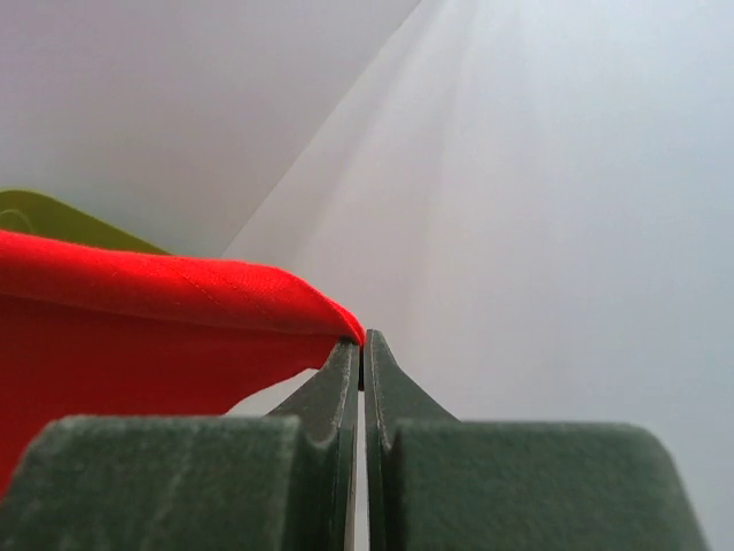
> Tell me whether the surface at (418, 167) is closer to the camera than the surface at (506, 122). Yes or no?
no
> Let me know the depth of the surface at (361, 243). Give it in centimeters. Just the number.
56.6
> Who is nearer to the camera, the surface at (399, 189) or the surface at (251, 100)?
surface at (399, 189)
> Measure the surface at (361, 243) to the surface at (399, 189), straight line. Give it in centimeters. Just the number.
8.1
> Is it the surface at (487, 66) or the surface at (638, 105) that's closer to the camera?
surface at (638, 105)
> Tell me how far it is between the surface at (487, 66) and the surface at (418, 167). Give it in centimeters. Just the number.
13.4
